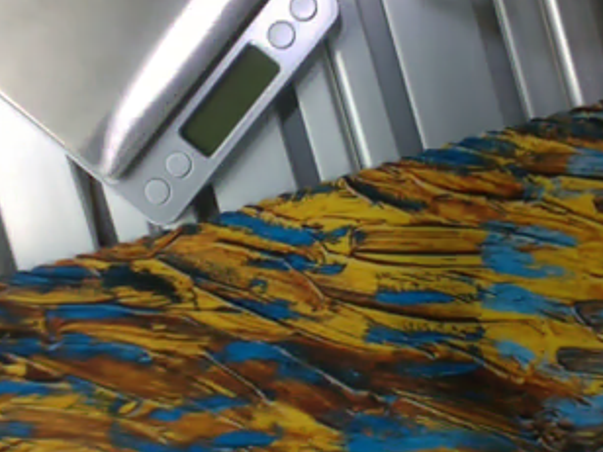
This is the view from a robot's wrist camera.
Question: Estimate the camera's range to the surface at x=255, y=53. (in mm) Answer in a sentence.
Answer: The depth is 310 millimeters.

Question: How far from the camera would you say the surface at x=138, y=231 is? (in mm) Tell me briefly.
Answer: 329 millimeters from the camera.

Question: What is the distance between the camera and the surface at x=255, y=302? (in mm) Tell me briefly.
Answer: Roughly 327 millimeters.

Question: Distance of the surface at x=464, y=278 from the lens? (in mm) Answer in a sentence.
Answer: That's 323 millimeters.

